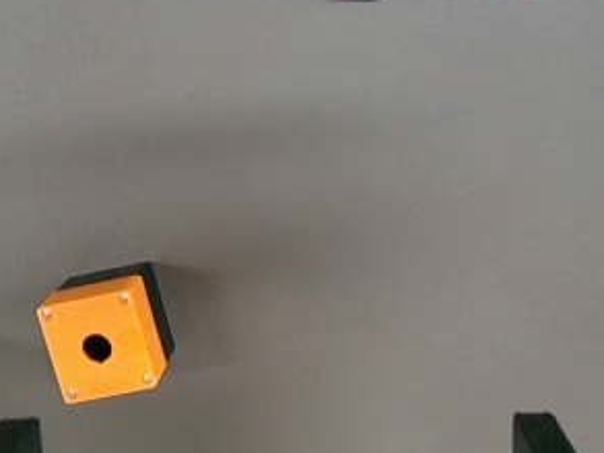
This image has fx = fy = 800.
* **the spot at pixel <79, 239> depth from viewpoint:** 639 millimeters
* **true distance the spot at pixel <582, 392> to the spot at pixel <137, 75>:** 431 millimeters
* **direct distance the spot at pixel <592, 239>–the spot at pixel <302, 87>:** 252 millimeters
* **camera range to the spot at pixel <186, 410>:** 677 millimeters
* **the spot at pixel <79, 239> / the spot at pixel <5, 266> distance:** 66 millimeters
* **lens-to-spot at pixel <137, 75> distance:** 597 millimeters
